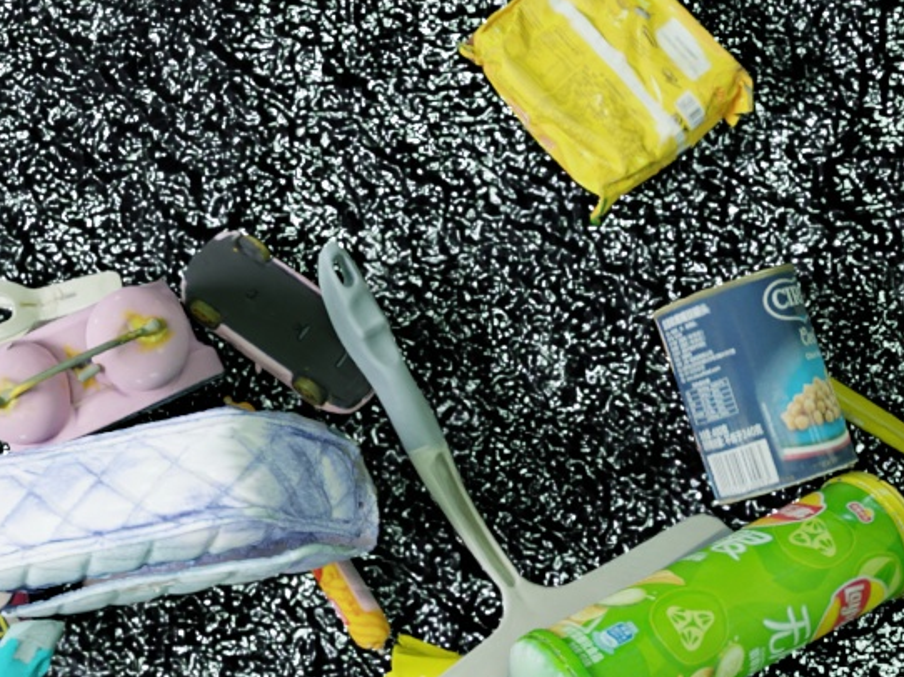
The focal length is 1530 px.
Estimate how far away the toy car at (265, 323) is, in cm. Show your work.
Edge pixels: (190, 259), (373, 395)
Physical size ≈ 12.4 cm
Size in the image = sqrt((373 - 190)^2 + (395 - 259)^2) = 228 px
Depth = focal length * physical size / size in the image = 1530 * 12.4 / 228 = 83.2 cm
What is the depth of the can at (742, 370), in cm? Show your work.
Edge pixels: (721, 285), (790, 486)
Physical size ≈ 11.2 cm
Size in the image = sqrt((790 - 721)^2 + (486 - 285)^2) = 213 px
Depth = focal length * physical size / size in the image = 1530 * 11.2 / 213 = 80.5 cm
